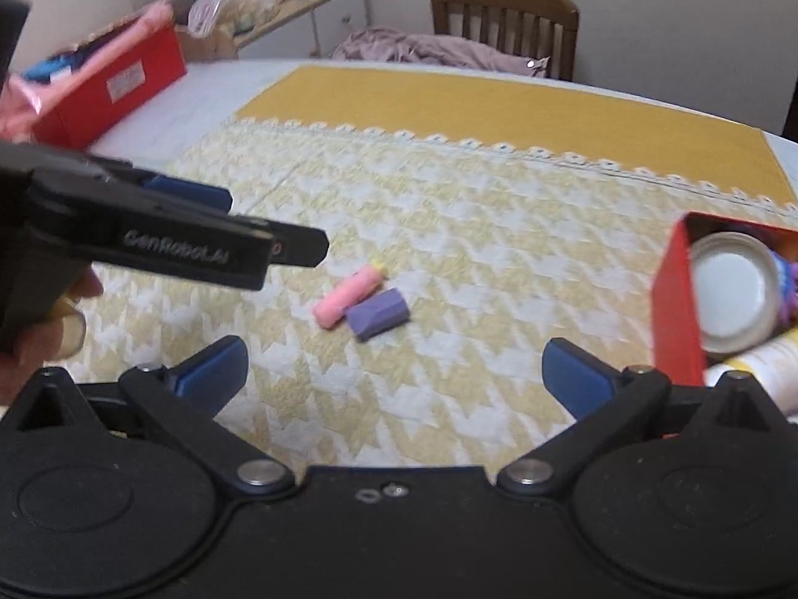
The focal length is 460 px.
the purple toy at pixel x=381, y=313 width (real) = 2.3 centimeters
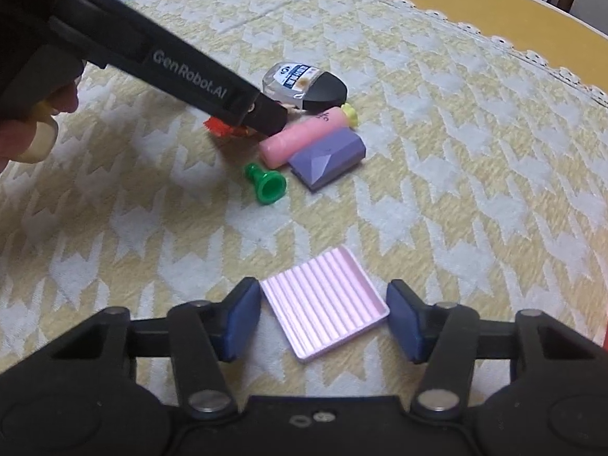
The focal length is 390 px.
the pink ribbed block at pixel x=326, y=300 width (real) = 4.1 centimeters
